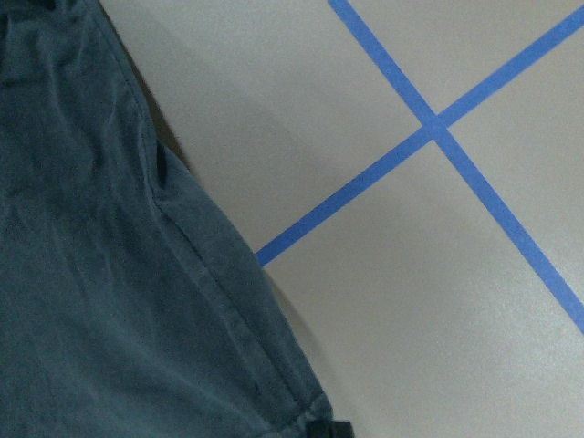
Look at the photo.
Prompt: Work out how far pixel <484, 331> is from the camera's viewpoint. (in cm) A rough figure will do.
Response: Approx. 26 centimetres

Prompt: camera to pixel <232, 312> distance pls
(in cm) A rough figure will do.
Response: Approx. 22 centimetres

Prompt: Say how far pixel <121, 241> is from pixel <418, 214>. (in cm) A rough figure will do.
Response: Approx. 18 centimetres

Prompt: I want to know how far pixel <121, 241> is from the camera. (in cm) A rough figure will do.
Response: Approx. 25 centimetres

